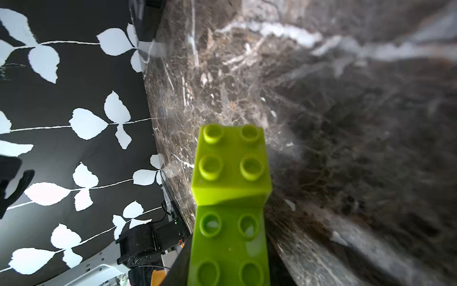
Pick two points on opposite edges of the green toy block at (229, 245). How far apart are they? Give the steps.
Physical span: about 3.1 cm
Opposite edges: (191, 245), (266, 245)
Apparent span = 266 - 191 = 75 px
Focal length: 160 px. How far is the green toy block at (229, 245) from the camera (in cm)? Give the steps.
Distance from the camera = focal length * physical span / apparent span = 160 * 3.1 / 75 = 6.6 cm
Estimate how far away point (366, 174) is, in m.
0.065
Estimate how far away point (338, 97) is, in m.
0.067
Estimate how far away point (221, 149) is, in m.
0.070
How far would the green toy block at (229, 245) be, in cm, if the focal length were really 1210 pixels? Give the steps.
Distance from the camera = focal length * physical span / apparent span = 1210 * 3.1 / 75 = 50.0 cm
